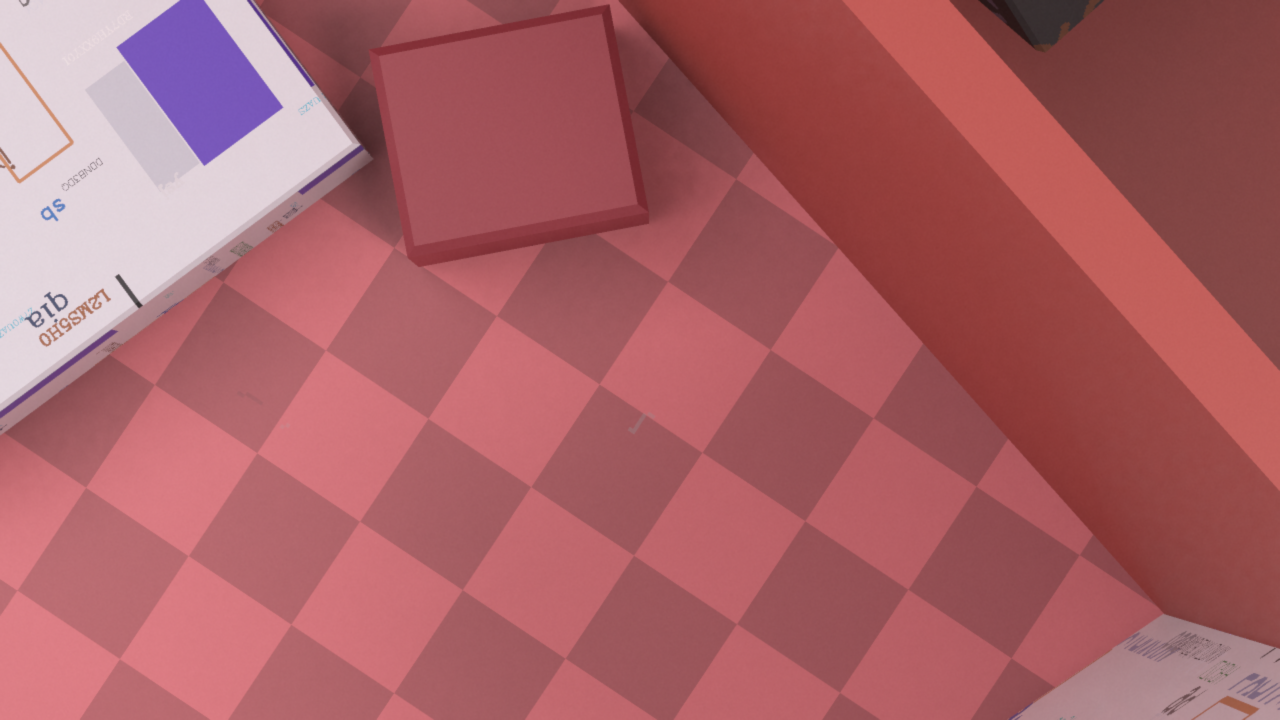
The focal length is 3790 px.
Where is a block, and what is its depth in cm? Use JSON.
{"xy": [509, 136], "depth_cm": 56.0}
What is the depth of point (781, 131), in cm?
52.5
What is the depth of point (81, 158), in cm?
56.2
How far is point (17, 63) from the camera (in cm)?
56.2
